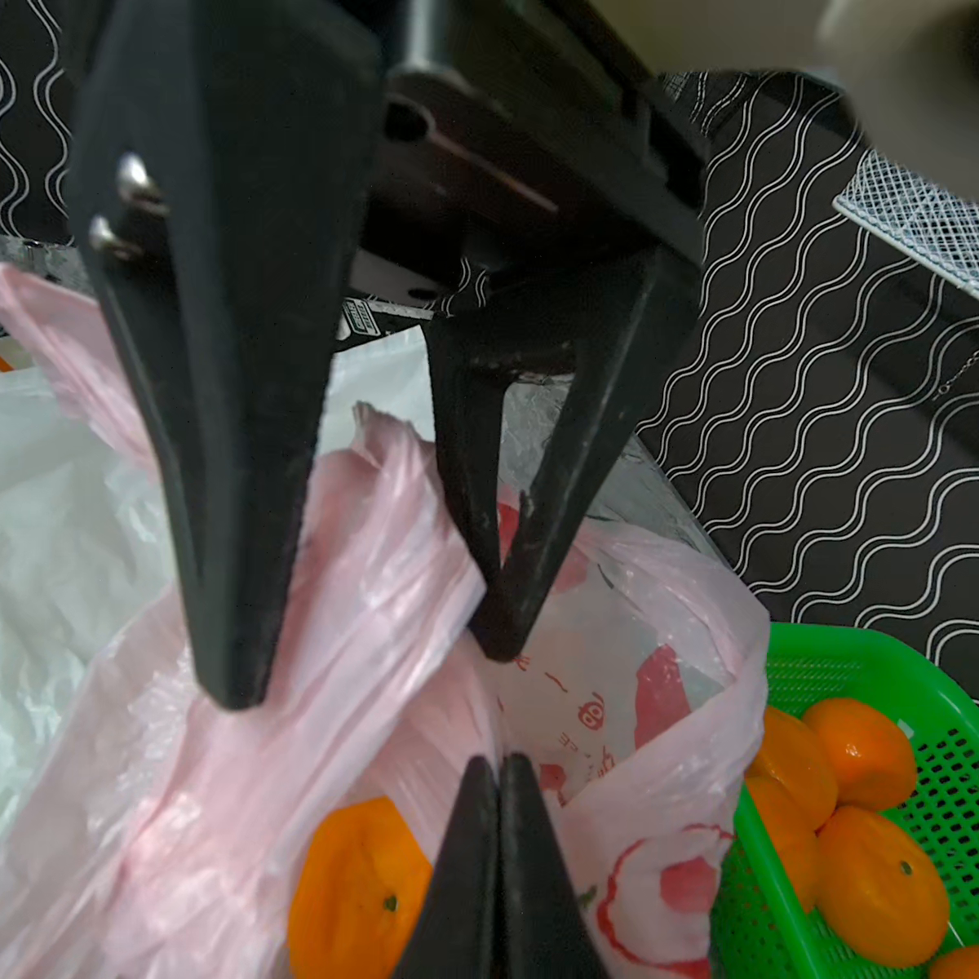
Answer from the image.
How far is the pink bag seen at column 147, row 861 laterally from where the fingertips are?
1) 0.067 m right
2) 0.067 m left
2)
